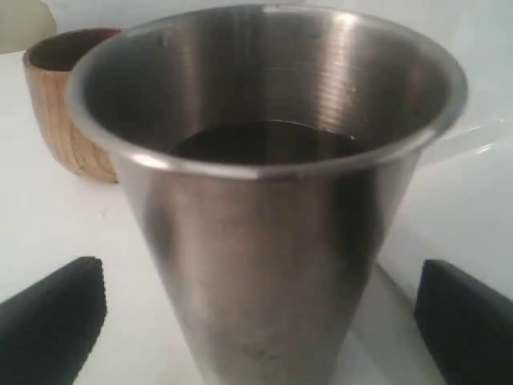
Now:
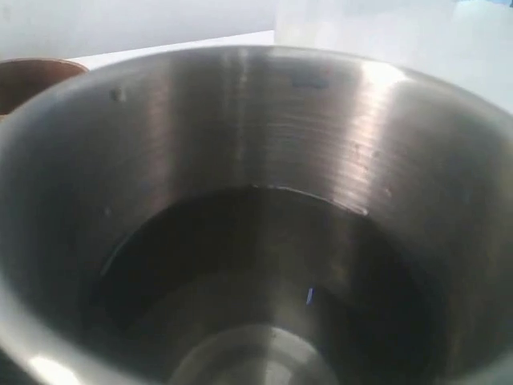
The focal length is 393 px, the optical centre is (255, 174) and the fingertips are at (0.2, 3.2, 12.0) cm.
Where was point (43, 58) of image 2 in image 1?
[104, 28]
